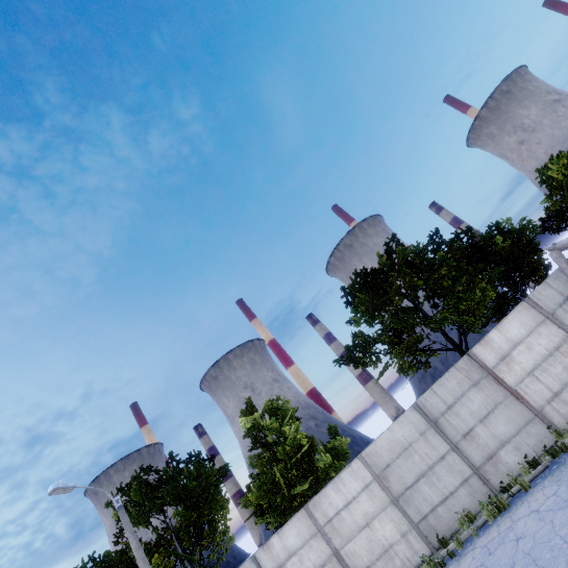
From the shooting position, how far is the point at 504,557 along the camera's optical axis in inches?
326

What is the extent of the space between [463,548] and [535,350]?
22.6ft

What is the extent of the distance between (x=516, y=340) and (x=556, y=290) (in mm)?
2335

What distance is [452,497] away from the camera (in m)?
11.5

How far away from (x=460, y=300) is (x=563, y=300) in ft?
17.0

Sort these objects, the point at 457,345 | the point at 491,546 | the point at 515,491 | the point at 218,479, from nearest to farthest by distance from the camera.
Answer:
the point at 491,546 → the point at 515,491 → the point at 457,345 → the point at 218,479

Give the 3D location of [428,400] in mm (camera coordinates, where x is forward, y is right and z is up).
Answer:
(12634, 5601, -4475)

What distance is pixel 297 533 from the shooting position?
1306cm

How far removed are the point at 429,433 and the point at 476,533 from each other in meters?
3.02

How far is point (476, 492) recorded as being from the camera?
11286mm

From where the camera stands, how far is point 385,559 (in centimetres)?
1181

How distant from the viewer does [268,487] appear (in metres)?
14.5

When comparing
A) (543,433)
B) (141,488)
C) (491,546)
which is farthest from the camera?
(141,488)

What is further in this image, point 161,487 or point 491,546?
point 161,487

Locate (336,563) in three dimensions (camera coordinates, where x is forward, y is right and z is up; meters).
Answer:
(12.33, 1.96, -10.19)

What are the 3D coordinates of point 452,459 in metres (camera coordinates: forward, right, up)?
(11.77, 6.07, -6.25)

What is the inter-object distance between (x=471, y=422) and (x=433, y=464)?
205 centimetres

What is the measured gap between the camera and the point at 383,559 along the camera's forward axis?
1183 centimetres

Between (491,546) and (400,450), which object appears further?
(400,450)

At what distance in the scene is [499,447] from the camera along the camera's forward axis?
11.4 metres

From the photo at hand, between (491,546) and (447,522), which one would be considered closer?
(491,546)

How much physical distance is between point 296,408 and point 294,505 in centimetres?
405

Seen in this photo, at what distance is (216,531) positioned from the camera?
18.2 meters
